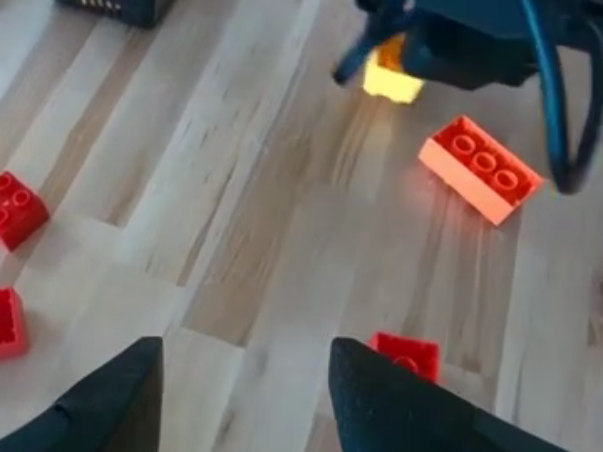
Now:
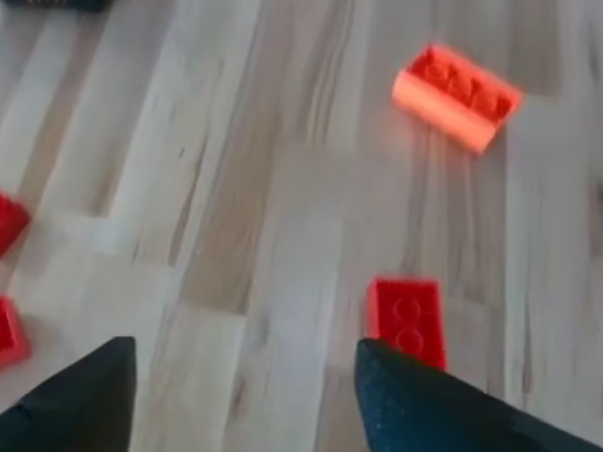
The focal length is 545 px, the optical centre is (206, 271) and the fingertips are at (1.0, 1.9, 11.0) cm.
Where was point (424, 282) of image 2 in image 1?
[425, 343]
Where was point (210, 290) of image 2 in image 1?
[214, 317]
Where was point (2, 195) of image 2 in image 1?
[25, 189]
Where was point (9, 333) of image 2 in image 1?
[11, 327]
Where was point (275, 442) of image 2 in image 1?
out of view
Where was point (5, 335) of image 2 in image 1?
[7, 328]
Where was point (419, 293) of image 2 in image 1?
[419, 354]
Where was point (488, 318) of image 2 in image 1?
[482, 389]
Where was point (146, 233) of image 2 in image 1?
[161, 249]
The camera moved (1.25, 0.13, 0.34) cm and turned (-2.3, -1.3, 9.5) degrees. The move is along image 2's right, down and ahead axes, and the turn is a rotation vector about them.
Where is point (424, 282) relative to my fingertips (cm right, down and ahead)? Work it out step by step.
Match in image 1: (425, 343)
Lens distortion: small
Corrected for the turn = (425, 343) rotated by (2.3, 1.3, -9.5) degrees = (446, 283)
Shift in x = 446 − 424 = 22 px
Pixels from centre = 446 − 206 = 240 px
Depth = (focal length × move right − pixels from centre × move ahead) ÷ shift = (545 × 1.25 − 240 × 0.34) ÷ 22 = (681.25 − 81.6) ÷ 22 = 599.65 ÷ 22 = 27.3 cm
Right of the camera = (x − centre x) × depth ÷ focal length = (424 − 206) × 27.3 ÷ 545 = 10.9 cm
Down from the camera = (y − centre y) × depth ÷ focal length = (282 − 271) × 27.3 ÷ 545 = 0.6 cm
From the fingertips = (right, down, depth) − fingertips = (10.9, 0.6, 27.3) − (1.0, 1.9, 11.0) = (9.9, -1.3, 16.3) cm
Between the fingers? no
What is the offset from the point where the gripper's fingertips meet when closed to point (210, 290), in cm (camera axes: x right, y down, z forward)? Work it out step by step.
Match in image 1: (214, 317)
Lens distortion: small
Corrected for the turn = (214, 317) rotated by (2.3, 1.3, -9.5) degrees = (232, 292)
Shift in x = 232 − 210 = 22 px
Pixels from centre = 232 − 206 = 26 px
Depth = (focal length × move right − pixels from centre × move ahead) ÷ shift = (545 × 1.25 − 26 × 0.34) ÷ 22 = (681.25 − 8.84) ÷ 22 = 672.41 ÷ 22 = 30.6 cm
Right of the camera = (x − centre x) × depth ÷ focal length = (210 − 206) × 30.6 ÷ 545 = 0.2 cm
Down from the camera = (y − centre y) × depth ÷ focal length = (290 − 271) × 30.6 ÷ 545 = 1.1 cm
From the fingertips = (right, down, depth) − fingertips = (0.2, 1.1, 30.6) − (1.0, 1.9, 11.0) = (-0.8, -0.8, 19.6) cm
Between the fingers? no
